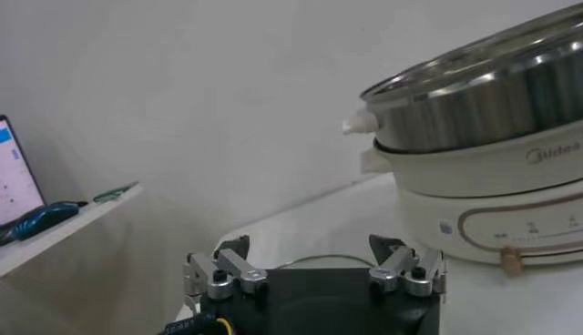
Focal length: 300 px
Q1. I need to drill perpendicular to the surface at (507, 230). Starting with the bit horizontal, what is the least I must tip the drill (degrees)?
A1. 4

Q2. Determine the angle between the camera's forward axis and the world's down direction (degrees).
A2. 78

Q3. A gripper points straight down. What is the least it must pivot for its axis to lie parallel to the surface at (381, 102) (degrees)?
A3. 1

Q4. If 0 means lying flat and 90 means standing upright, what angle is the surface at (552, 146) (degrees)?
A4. 85

